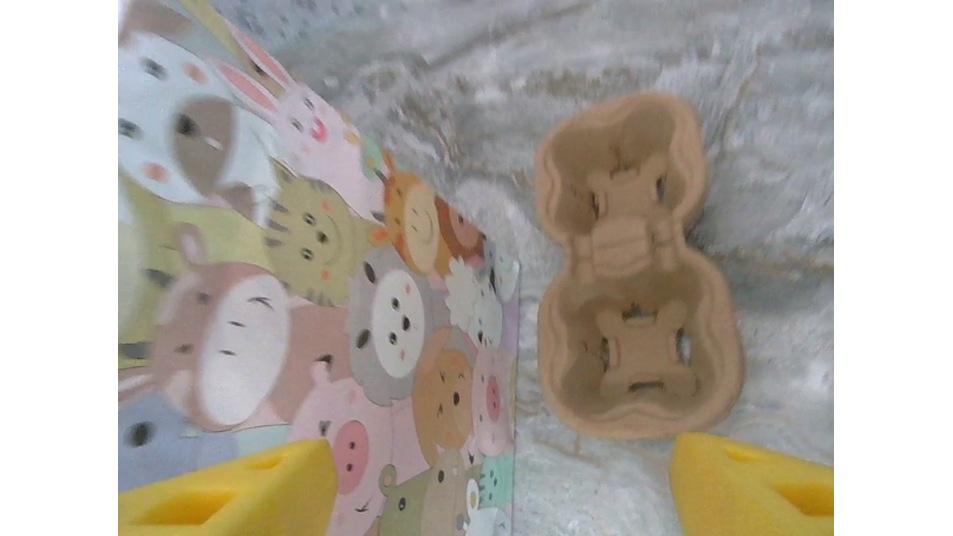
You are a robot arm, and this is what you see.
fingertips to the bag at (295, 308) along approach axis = 0.078 meters
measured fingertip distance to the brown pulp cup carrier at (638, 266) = 0.193 meters
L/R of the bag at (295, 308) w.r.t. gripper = left
